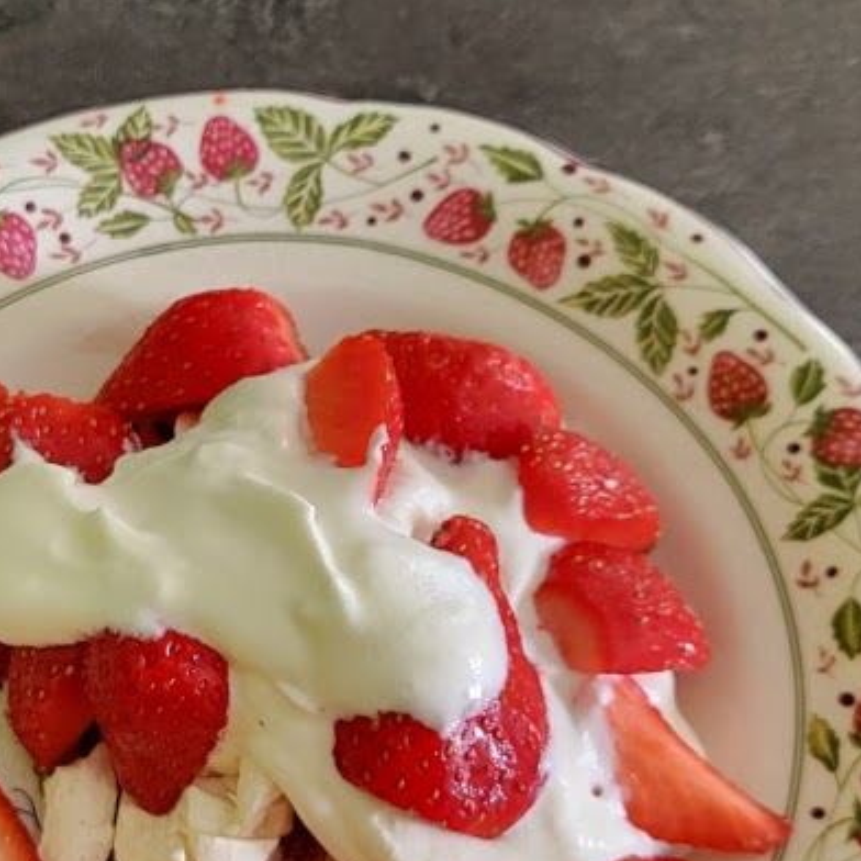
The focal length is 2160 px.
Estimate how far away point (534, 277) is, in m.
0.36
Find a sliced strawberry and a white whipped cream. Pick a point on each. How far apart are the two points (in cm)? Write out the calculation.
Sliced strawberry: at (473, 747), depth ≈ 30.9 cm
White whipped cream: at (304, 631), depth ≈ 31.2 cm
Offset across the image ≈ 2.9 cm
Depth offset = 31.2 − 30.9 = 0.3 cm
Total distance = √(offset across the image² + depth offset²) = √(2.9² + 0.3²) = 2.9 cm
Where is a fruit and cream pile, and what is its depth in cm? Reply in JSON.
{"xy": [308, 712], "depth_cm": 31.6}
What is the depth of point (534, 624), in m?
0.33
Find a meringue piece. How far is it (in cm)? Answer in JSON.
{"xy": [77, 824], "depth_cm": 33.4}
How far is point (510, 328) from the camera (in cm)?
36.1
